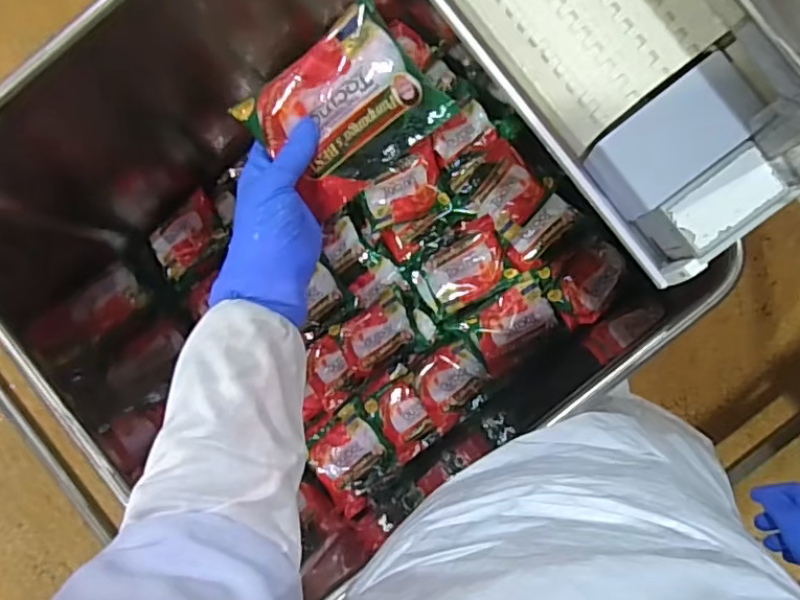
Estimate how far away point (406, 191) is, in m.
0.996
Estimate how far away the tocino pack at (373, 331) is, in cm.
102.5
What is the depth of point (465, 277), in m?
0.978
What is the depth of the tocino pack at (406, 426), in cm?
101.7
